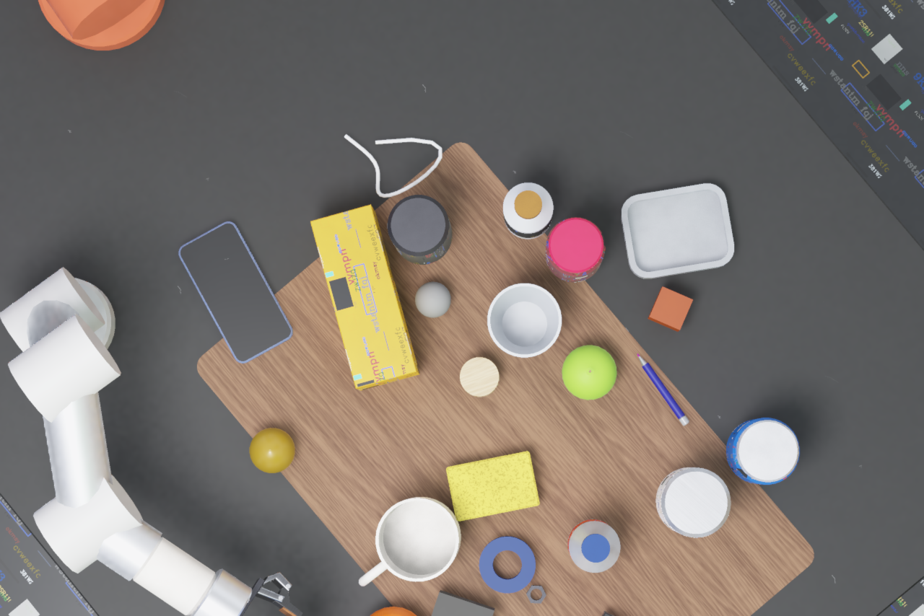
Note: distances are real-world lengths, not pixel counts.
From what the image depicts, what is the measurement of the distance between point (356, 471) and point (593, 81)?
508 millimetres

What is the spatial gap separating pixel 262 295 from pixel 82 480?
35.6cm

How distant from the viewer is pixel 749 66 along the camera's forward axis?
274.4cm

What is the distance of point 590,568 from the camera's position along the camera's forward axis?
2611 millimetres

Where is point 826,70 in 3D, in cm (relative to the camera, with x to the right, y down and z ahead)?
(50.4, -32.8, 339.7)

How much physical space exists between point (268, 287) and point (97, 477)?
1.154 feet

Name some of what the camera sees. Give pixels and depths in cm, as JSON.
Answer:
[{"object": "phone", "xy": [235, 292], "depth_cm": 273.4}]

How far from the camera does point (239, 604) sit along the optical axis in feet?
8.24

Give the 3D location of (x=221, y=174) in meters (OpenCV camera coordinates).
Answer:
(-0.269, -0.149, 2.751)

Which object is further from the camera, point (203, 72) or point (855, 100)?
point (855, 100)

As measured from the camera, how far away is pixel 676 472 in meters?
2.64

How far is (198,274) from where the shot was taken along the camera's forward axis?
107.73 inches

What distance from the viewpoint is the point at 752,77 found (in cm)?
274.3

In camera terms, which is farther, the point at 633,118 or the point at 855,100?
the point at 855,100

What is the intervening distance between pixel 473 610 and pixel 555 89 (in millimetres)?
585

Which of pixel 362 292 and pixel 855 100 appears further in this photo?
pixel 855 100

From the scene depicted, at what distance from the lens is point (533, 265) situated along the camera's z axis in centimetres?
273.6

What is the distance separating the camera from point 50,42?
2.77 meters
